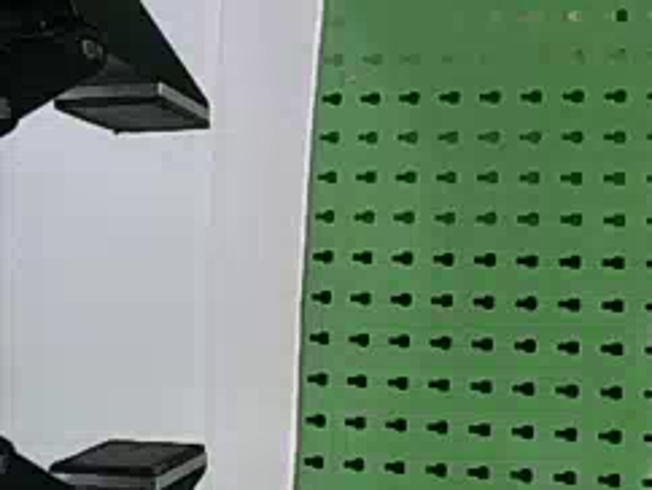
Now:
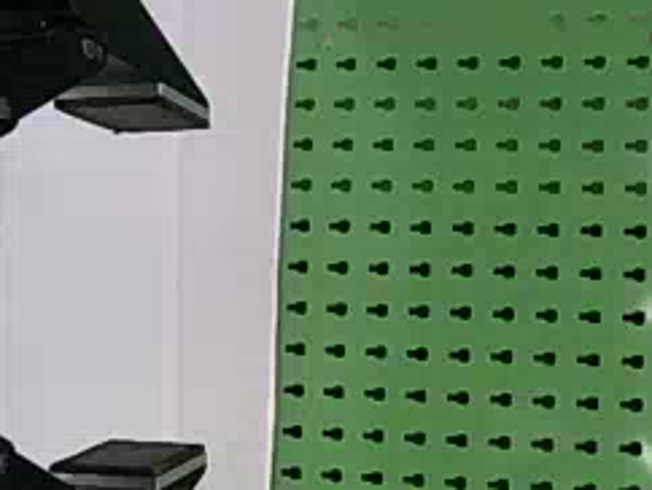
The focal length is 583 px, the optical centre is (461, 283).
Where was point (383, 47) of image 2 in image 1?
[406, 81]
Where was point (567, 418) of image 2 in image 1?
[589, 451]
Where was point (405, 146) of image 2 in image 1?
[428, 179]
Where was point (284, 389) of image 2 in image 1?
[305, 418]
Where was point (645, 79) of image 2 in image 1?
out of view
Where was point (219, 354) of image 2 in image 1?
[244, 386]
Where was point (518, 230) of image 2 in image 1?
[540, 262]
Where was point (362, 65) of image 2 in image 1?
[385, 100]
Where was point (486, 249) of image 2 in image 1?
[508, 280]
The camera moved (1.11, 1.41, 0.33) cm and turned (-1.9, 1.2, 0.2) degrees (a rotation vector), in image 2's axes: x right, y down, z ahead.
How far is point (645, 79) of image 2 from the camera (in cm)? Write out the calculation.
Same point in image 1: out of view, so can't triangulate
Estimated depth: about 67.9 cm
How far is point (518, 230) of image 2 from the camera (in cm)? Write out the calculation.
Same point in image 1: (540, 262)
Lens distortion: small
Without the rotation = (540, 262) rotated by (1.9, -1.2, -0.2) degrees = (528, 242)
Shift in y = 242 - 230 = 12 px
Pixels from centre = 242 - 283 = -41 px
Depth = (focal length * move down - pixels from centre * move ahead) / shift = (583 * 1.41 - (-41) * 0.33) / 12 = (822.03 - (-13.53)) / 12 = 835.56 / 12 = 69.6 cm
